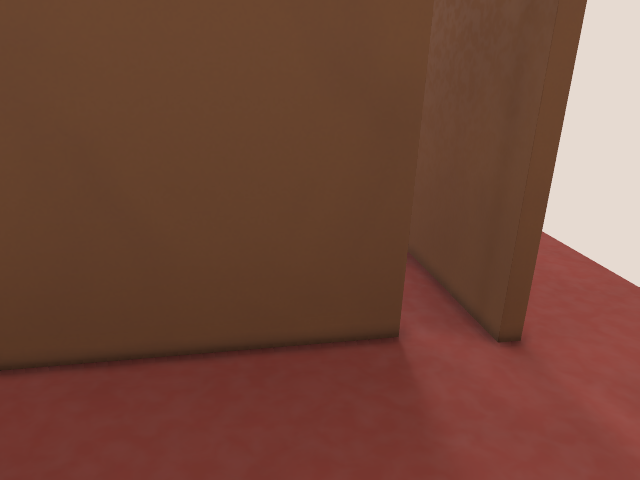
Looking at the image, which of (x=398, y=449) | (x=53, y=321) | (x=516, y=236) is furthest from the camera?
(x=516, y=236)

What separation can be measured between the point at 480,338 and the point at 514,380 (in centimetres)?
16.6

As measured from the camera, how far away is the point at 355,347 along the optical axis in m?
1.231

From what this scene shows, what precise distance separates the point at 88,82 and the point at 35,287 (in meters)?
0.402

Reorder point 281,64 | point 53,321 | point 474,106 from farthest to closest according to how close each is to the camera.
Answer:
point 474,106, point 53,321, point 281,64

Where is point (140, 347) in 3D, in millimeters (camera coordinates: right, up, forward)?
(-372, -223, 1144)

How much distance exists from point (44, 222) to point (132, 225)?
0.153 m

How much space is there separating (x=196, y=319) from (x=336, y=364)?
1.011ft

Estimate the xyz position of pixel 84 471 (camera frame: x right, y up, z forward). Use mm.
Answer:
(-367, -361, 859)

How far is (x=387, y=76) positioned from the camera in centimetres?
105.7

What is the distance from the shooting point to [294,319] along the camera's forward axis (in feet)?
3.942

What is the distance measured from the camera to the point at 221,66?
984mm

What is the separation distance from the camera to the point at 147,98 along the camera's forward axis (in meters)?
0.976

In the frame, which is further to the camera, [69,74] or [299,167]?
[299,167]

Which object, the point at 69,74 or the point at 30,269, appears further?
the point at 30,269

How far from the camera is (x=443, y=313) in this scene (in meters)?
1.400

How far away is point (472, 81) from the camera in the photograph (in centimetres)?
133.9

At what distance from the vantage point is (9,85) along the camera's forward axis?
3.022ft

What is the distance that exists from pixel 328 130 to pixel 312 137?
0.112 ft

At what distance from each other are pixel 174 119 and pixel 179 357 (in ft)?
1.627

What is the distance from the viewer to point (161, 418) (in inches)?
38.67

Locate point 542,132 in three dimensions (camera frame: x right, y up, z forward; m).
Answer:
(0.446, 0.216, 1.107)

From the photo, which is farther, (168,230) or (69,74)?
(168,230)
